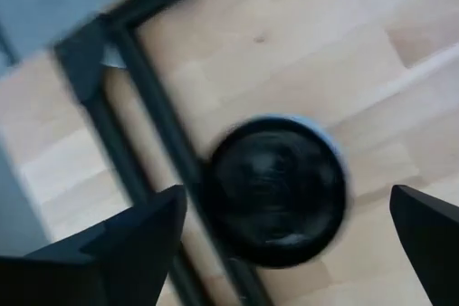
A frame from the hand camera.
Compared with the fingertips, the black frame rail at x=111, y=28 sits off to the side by fourteen centimetres to the left.
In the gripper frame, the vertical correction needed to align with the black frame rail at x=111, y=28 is seven centimetres up.
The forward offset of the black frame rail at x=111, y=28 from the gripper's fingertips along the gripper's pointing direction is eighteen centimetres.
